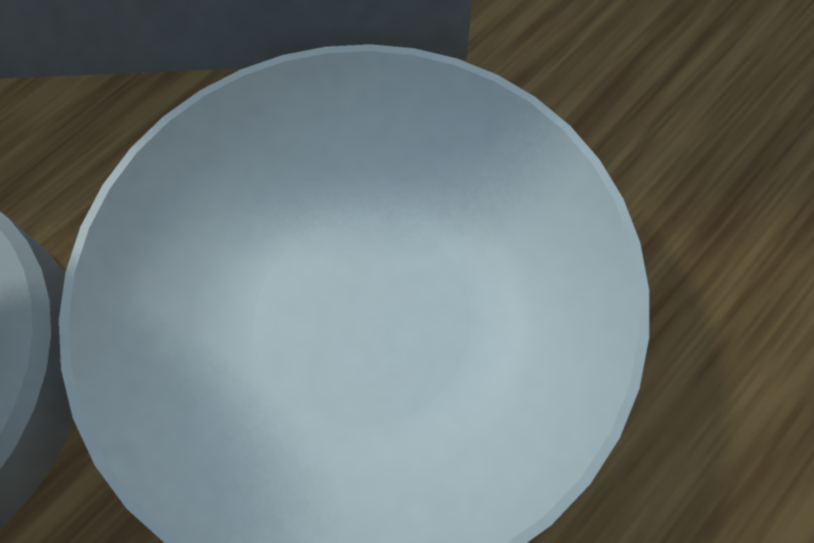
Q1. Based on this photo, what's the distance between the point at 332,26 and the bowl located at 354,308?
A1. approximately 11.5 cm

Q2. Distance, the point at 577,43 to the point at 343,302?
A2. approximately 15.5 cm

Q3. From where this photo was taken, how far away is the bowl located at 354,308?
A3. approximately 26.4 cm

